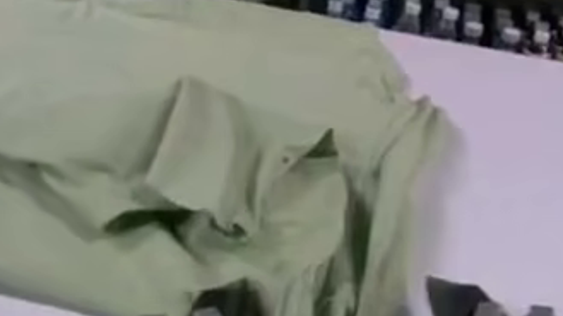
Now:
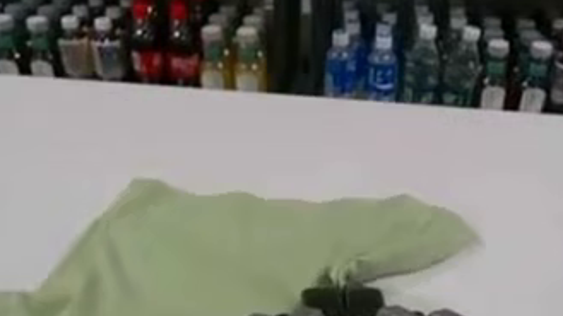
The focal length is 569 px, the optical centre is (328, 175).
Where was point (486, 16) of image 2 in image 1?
[469, 2]
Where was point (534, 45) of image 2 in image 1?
[506, 30]
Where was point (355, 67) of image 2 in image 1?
hidden
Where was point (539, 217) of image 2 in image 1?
[418, 91]
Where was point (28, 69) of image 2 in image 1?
hidden
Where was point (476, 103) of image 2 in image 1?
hidden
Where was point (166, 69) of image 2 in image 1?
hidden
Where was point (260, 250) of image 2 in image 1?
[231, 84]
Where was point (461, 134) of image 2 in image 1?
[384, 44]
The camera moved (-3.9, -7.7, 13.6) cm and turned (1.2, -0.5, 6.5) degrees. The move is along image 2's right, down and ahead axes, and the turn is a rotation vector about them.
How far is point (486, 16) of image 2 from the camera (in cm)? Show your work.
In image 1: (469, 2)
Lens distortion: small
With the camera's turn undone = (469, 2) rotated by (-1.2, 0.5, -6.5) degrees = (454, 0)
Shift in x = 454 - 486 = -32 px
Pixels from centre = 454 - 328 = 126 px
Depth = (focal length · move right - pixels from centre · move ahead) / shift = (569 · (-3.9) - 126 · 13.6) / (-32) = (-2219.1 - 1713.6) / (-32) = -3932.7 / (-32) = 122.9 cm
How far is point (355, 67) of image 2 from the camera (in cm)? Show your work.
In image 1: hidden, so can't triangulate
Estimated depth ≈ 110.2 cm
